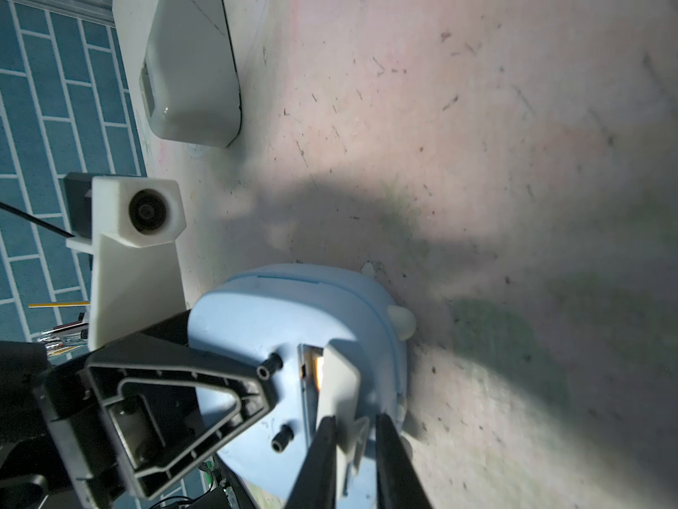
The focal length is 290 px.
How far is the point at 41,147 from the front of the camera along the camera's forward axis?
1.683 feet

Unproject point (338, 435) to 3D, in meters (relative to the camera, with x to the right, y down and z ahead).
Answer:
(0.000, 0.054, 0.090)

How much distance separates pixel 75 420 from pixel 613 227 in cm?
21.2

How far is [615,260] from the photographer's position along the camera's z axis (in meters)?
0.069

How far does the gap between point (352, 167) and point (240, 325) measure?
80 millimetres

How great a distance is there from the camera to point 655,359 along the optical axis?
0.065 m

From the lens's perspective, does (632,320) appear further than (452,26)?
No

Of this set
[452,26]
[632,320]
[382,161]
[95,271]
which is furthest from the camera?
[95,271]

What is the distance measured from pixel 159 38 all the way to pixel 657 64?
226 millimetres

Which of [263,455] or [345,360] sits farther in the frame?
[263,455]

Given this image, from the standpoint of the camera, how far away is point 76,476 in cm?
13.7

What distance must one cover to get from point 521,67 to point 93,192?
0.608 feet

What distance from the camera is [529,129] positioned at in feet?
0.257

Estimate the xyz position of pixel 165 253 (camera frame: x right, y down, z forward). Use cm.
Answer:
(-10.4, 0.0, 17.6)

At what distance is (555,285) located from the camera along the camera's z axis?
7.9 centimetres

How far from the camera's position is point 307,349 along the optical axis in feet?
0.340

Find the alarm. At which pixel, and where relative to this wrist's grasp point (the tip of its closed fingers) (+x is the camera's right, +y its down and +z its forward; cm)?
(254,317), offset (-3.6, -3.1, 1.8)

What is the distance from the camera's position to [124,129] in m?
0.583
